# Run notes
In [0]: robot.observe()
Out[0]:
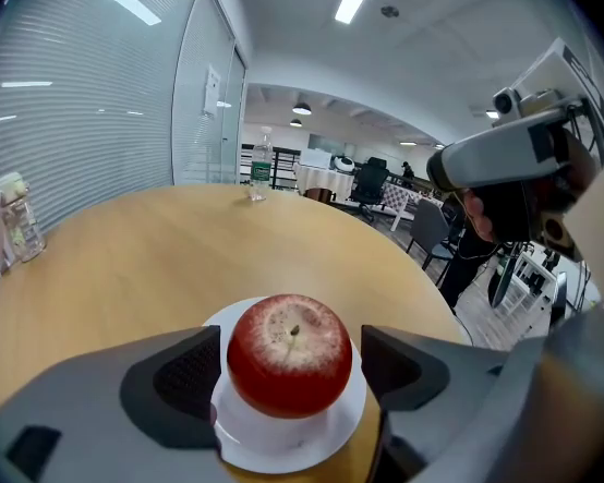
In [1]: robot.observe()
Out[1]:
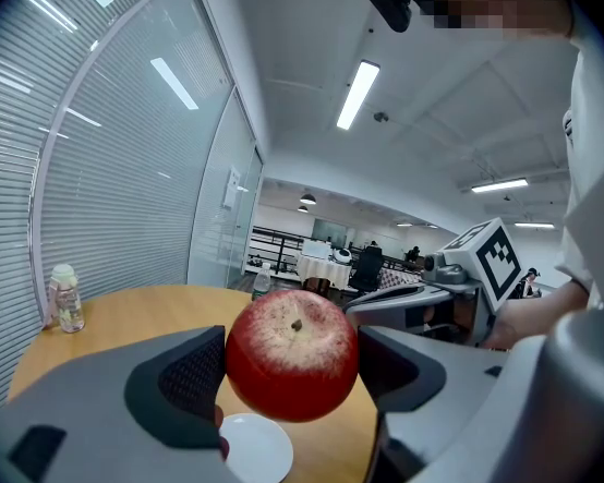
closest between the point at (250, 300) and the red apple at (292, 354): red apple at (292, 354)
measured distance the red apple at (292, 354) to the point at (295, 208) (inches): 186
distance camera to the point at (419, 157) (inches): 135
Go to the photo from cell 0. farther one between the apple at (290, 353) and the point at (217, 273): point at (217, 273)
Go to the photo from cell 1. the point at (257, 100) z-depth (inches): 70
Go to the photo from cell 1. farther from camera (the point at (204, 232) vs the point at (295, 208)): point at (295, 208)
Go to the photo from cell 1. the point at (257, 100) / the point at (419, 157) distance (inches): 152
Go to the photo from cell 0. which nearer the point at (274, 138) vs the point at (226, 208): point at (226, 208)
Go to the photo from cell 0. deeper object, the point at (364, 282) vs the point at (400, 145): point at (400, 145)
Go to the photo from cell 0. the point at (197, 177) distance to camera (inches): 54
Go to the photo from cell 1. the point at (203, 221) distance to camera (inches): 53
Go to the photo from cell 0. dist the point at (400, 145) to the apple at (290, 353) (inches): 242
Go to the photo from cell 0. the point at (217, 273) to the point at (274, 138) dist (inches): 184
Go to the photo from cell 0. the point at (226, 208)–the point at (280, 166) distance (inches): 136
